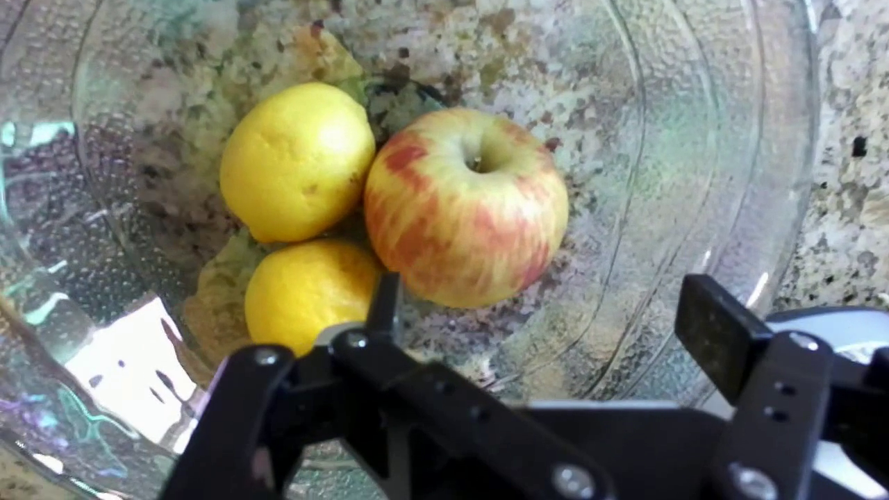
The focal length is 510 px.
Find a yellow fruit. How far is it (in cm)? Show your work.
Location: (301, 148)
Opposite edges: (236, 215), (362, 108)
Size in the image = sqrt((362 - 236)^2 + (215 - 108)^2) = 165 px
Actual size ≈ 6.7 cm
Distance from the camera = focal length * actual size / size in the image = 510 * 6.7 / 165 = 20.7 cm
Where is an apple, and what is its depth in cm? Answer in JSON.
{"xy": [464, 189], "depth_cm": 17.8}
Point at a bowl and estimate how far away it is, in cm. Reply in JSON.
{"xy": [662, 87], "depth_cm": 20.4}
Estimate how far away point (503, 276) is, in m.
0.188
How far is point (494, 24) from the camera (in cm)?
23.5
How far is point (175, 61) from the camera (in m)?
0.226
